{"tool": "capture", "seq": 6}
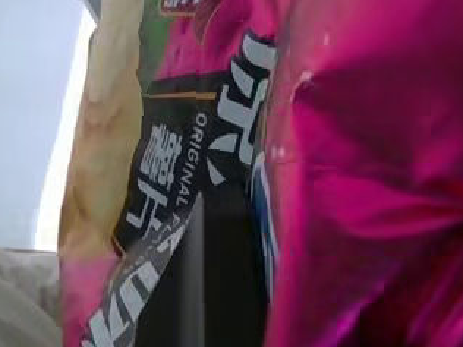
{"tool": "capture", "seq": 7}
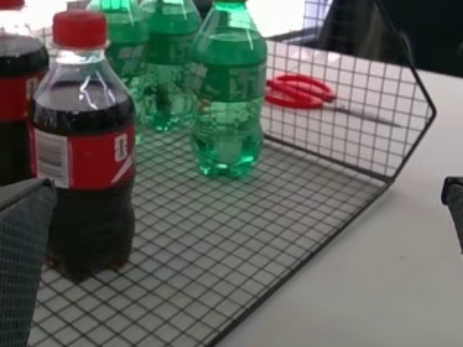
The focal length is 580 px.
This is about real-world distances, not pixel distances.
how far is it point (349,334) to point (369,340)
About 1.1 cm
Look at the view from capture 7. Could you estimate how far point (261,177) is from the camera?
About 48.6 cm
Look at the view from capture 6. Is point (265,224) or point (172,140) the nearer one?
Point (265,224)
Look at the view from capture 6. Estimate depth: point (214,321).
About 6.5 cm
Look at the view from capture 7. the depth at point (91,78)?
About 30.4 cm
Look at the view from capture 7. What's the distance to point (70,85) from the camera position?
About 30.0 cm
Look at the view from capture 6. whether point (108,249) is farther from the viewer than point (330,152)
Yes
